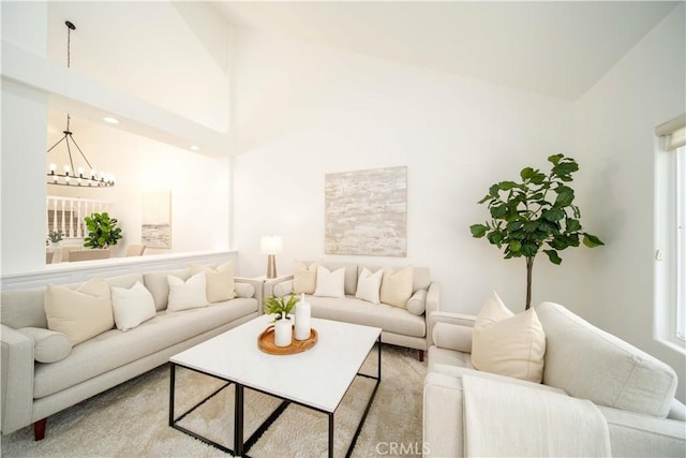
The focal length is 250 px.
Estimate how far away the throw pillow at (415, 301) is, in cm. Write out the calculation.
Edges: (419, 289), (418, 316)
Physical size ~ 26.3 cm
Apparent size = sqrt((419 - 418)**2 + (316 - 289)**2) = 27 px
Distance from the camera = focal length * physical size / apparent size = 250 * 26.3 / 27 = 243.5 cm
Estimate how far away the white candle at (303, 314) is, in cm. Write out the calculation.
Edges: (302, 293), (302, 340)
Physical size ~ 33.1 cm
Apparent size = 340 - 293 = 47 px
Distance from the camera = focal length * physical size / apparent size = 250 * 33.1 / 47 = 176.1 cm
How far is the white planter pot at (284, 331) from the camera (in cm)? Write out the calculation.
Edges: (282, 318), (282, 347)
Physical size ~ 19.3 cm
Apparent size = 347 - 318 = 29 px
Distance from the camera = focal length * physical size / apparent size = 250 * 19.3 / 29 = 166.4 cm
